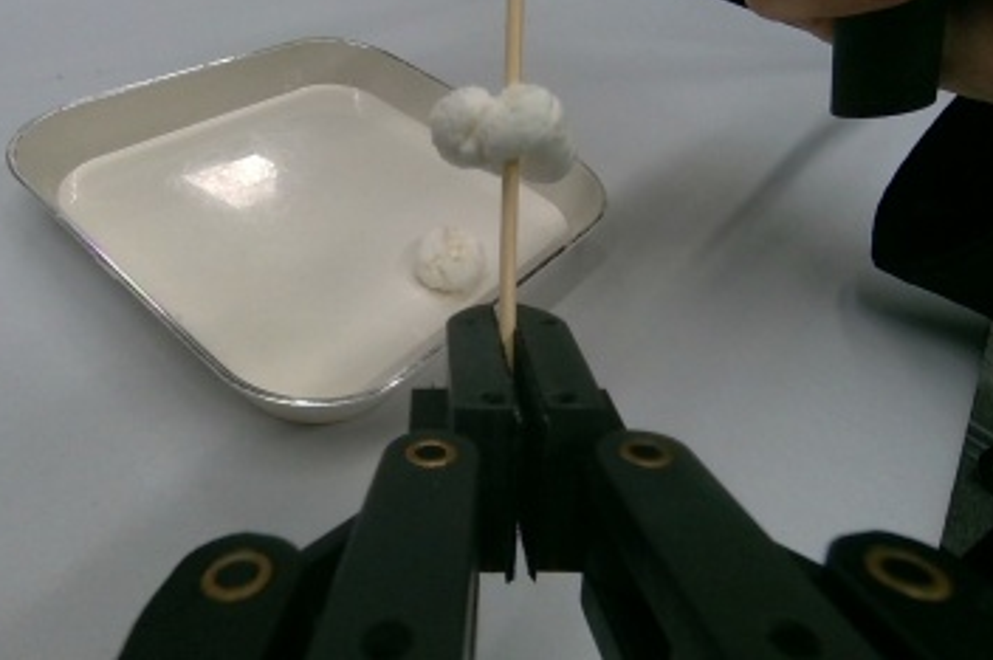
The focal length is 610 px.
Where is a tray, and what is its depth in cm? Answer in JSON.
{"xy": [249, 181], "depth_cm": 21.3}
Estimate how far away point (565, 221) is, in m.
0.224
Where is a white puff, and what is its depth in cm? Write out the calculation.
Location: (452, 260)
Opposite edges: (416, 259), (483, 259)
Span in the image = 483 - 416 = 67 px
Actual span ~ 2.1 cm
Distance = focal length * actual span / span in the image = 610 * 2.1 / 67 = 19.1 cm
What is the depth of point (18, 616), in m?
0.116
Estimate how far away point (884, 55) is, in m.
0.166
